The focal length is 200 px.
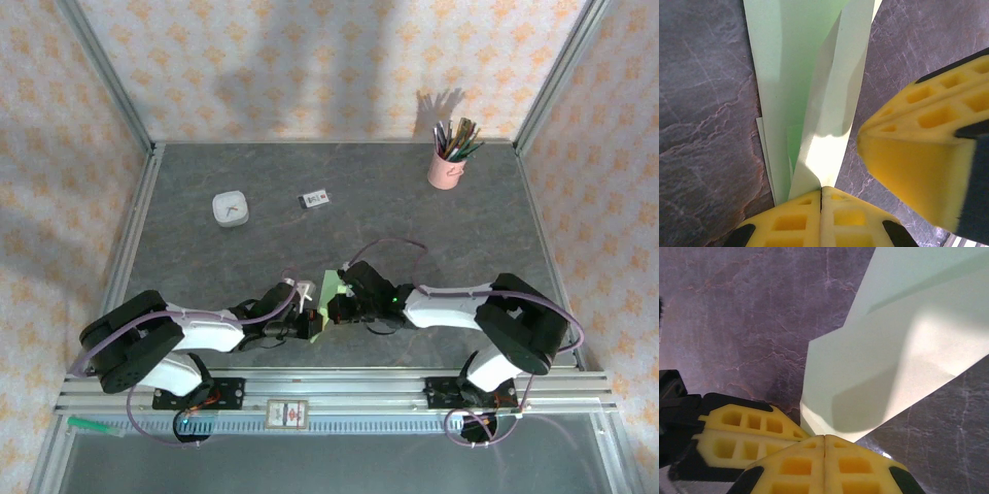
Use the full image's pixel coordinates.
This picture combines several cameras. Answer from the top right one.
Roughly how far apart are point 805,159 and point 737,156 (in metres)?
0.029

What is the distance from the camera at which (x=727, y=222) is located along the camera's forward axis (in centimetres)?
7.2

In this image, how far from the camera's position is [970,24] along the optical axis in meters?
0.240

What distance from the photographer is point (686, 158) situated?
6.5 cm

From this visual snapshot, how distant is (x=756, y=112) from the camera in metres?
0.080

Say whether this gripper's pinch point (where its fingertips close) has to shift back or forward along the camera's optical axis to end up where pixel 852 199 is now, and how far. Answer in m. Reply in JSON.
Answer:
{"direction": "back", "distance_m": 0.017}

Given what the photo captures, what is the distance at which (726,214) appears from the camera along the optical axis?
0.072 meters

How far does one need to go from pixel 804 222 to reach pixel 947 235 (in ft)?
0.558

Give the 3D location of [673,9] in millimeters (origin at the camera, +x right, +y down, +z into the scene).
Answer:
(-48, -37, 65)

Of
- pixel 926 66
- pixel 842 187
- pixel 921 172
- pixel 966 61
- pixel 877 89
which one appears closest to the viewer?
pixel 921 172

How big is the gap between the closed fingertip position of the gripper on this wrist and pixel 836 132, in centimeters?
3.3

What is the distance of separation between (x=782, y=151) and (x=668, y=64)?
49 millimetres

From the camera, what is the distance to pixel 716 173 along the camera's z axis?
0.070 metres

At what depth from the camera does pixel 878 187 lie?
124 mm

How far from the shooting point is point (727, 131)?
74 millimetres

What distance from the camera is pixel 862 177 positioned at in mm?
116

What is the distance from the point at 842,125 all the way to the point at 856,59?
0.130 feet

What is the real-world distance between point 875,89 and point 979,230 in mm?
86

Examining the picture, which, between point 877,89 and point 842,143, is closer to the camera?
point 842,143

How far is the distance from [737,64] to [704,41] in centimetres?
1.3

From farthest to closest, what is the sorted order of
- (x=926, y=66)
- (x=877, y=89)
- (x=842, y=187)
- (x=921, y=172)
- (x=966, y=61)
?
1. (x=926, y=66)
2. (x=877, y=89)
3. (x=842, y=187)
4. (x=966, y=61)
5. (x=921, y=172)

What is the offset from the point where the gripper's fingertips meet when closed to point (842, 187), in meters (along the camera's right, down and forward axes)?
(0.010, -0.002, 0.013)

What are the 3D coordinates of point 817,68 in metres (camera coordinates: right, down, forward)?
(-0.002, -0.027, 0.098)

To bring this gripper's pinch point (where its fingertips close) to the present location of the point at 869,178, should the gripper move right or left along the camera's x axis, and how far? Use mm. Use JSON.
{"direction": "right", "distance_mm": 27}

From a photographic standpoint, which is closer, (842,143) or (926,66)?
(842,143)

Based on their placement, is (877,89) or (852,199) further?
(877,89)

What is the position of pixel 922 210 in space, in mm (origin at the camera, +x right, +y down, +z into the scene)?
(33, 28, 65)
